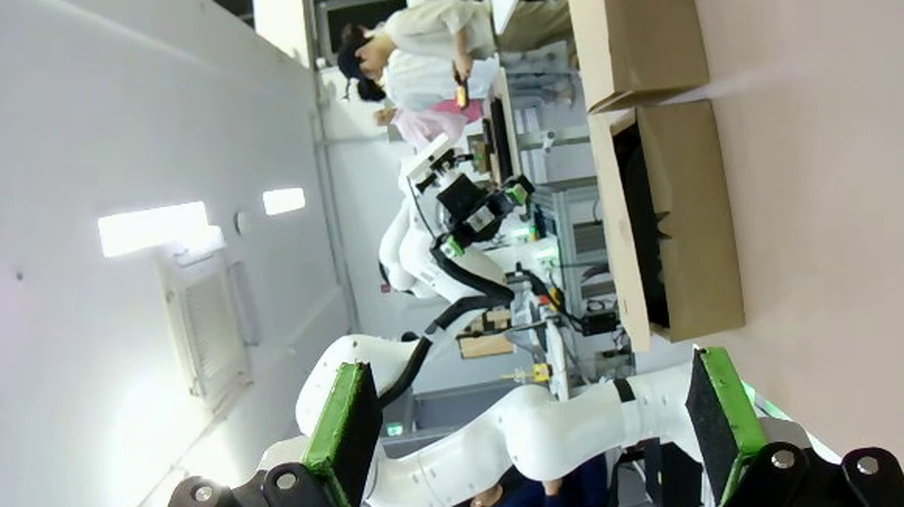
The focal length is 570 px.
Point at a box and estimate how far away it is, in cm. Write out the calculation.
Position in the image: (669, 232)
Edge pixels: (649, 107), (685, 339)
Span in the image = sqrt((685 - 649)^2 + (339 - 107)^2) = 235 px
True span ≈ 24.3 cm
Depth = focal length * true span / span in the image = 570 * 24.3 / 235 = 58.9 cm
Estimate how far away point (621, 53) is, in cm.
54.1
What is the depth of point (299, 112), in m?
5.026
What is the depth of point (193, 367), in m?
2.402
